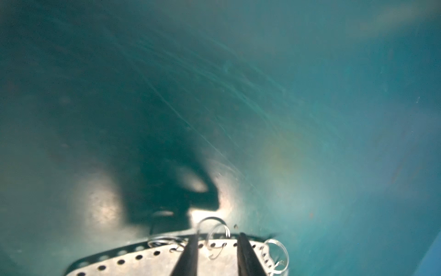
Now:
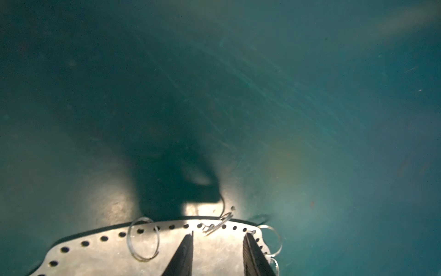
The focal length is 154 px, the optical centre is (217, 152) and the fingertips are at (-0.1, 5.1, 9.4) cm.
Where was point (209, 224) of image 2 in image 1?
[214, 243]
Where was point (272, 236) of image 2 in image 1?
[279, 251]
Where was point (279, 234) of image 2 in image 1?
[286, 249]
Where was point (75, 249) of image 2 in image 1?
[91, 273]
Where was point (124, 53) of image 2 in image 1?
[122, 84]
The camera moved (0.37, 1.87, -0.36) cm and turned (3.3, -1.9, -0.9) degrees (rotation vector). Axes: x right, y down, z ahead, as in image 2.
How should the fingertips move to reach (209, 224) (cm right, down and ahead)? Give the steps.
Match in image 1: (214, 243)
Lens distortion: small
With the camera's turn undone = (214, 243) rotated by (-3.3, 1.9, 0.9) degrees = (218, 255)
Parallax in y = 255 − 224 = 31 px
Pixels from centre = 255 − 152 = 103 px
Depth = (focal length × move down − pixels from centre × move ahead) / parallax = (154 × 1.87 − 103 × (-0.36)) / 31 = (287.98 − (-37.08)) / 31 = 325.06 / 31 = 10.5 cm
Right of the camera ≈ -0.5 cm
Down from the camera ≈ 4.5 cm
From the fingertips = (right, down, depth) − fingertips = (-0.5, 4.5, 10.5) − (-0.1, 5.1, 9.4) = (-0.4, -0.6, 1.1) cm
Would the fingertips close on that exact spot? maybe
